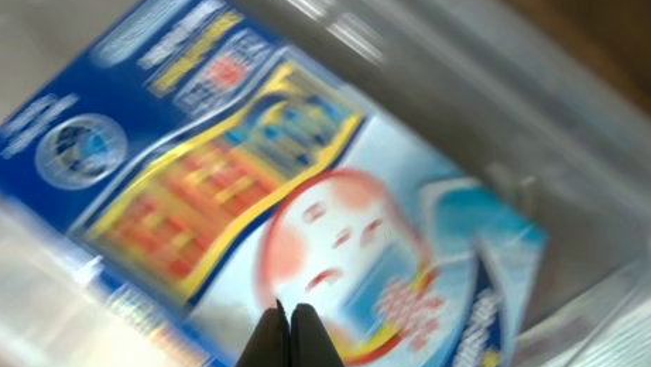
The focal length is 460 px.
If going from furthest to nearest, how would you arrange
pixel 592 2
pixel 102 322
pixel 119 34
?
pixel 102 322 > pixel 592 2 > pixel 119 34

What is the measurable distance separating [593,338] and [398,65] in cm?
13.6

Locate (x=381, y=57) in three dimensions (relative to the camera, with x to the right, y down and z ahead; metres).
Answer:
(0.023, -0.052, 0.191)

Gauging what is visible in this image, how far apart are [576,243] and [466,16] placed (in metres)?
0.109

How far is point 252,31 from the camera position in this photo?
6.09 inches

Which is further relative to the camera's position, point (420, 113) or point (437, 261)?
point (420, 113)

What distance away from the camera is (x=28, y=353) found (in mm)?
217

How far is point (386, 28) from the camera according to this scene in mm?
189

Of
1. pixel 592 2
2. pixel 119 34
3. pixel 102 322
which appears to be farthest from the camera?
pixel 102 322

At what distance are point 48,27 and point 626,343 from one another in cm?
27.2

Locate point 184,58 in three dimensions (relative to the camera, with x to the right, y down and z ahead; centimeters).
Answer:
(-4.7, -4.2, 14.8)

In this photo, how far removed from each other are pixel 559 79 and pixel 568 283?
0.293 feet

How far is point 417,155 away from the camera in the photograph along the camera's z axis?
16.2 cm

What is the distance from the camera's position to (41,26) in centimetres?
18.6

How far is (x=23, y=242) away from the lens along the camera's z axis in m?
0.206

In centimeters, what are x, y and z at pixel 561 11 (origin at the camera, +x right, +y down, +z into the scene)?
(9.4, -6.9, 18.9)

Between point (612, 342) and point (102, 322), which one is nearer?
point (612, 342)

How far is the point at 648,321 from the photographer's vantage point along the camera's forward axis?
0.190 m

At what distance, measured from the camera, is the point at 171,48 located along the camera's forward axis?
14.8cm

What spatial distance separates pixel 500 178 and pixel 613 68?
62mm

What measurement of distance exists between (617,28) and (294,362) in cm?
19.3

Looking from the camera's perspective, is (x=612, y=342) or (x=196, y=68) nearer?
(x=196, y=68)

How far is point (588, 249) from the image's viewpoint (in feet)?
0.686
